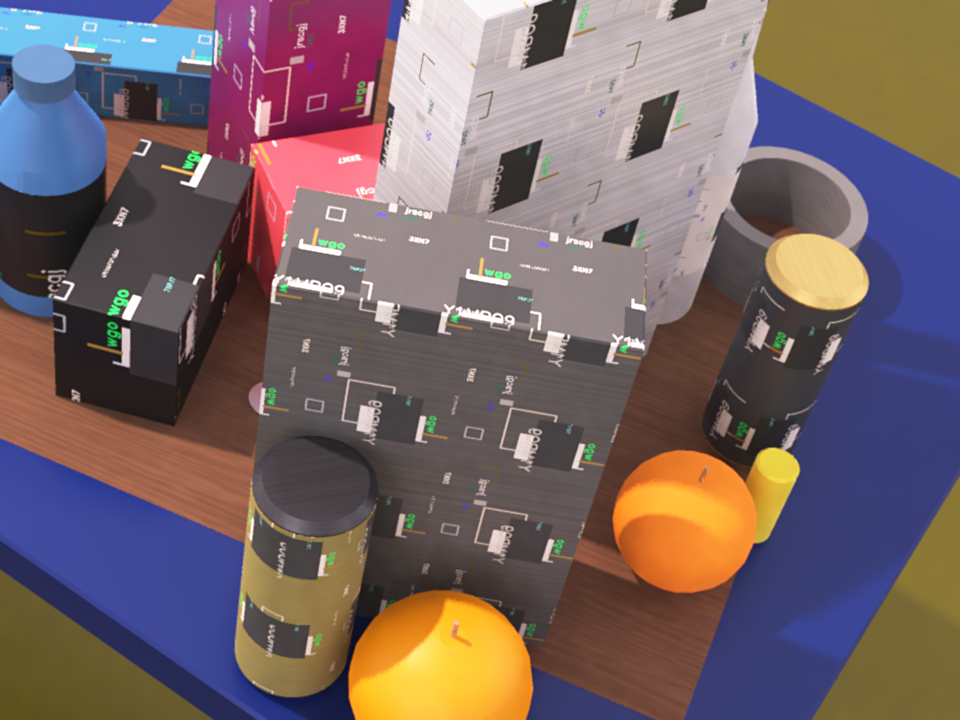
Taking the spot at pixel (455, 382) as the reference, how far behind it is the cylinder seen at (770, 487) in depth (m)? 0.163
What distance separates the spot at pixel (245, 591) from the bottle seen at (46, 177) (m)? 0.246
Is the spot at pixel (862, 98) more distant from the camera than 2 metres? Yes
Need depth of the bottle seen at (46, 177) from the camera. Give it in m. 0.850
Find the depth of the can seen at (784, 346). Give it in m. 0.858
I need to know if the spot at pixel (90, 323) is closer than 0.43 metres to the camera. No
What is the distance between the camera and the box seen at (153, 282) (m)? 0.852
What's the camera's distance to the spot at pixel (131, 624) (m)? 0.803
